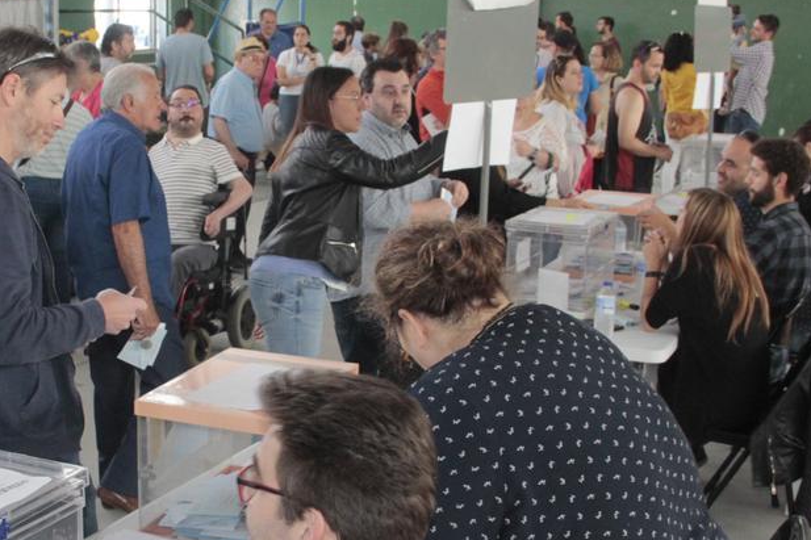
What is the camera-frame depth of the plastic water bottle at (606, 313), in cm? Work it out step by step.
Edge pixels: (608, 282), (603, 334)
Real size across the line of sight ~ 18.4 cm
Size in pixels = sqrt((608 - 603)**2 + (334 - 282)**2) = 52 px
Focal length ~ 1230 px
Depth = focal length * real size / size in pixels = 1230 * 18.4 / 52 = 435.2 cm
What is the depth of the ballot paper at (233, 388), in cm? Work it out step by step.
Edge pixels: (190, 398), (287, 368)
Real size across the line of sight ~ 21.1 cm
Size in pixels = sqrt((287 - 190)**2 + (398 - 368)**2) = 102 px
Depth = focal length * real size / size in pixels = 1230 * 21.1 / 102 = 254.4 cm
